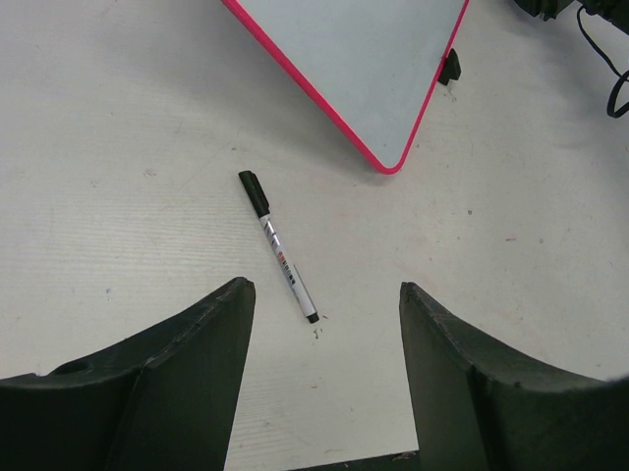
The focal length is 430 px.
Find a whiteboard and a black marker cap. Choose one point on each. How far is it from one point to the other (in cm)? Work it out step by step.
Whiteboard: pixel (360, 49), depth ~ 36.4 cm
Black marker cap: pixel (250, 181), depth ~ 36.0 cm
Difference across the image ~ 14.7 cm
Depth difference = 36.4 - 36.0 = 0.4 cm
Distance = sqrt(difference across the image**2 + depth difference**2) = sqrt(14.7**2 + 0.4**2) = 14.7 cm
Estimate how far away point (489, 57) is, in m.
0.476
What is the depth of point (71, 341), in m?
0.309
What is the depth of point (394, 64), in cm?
38.8
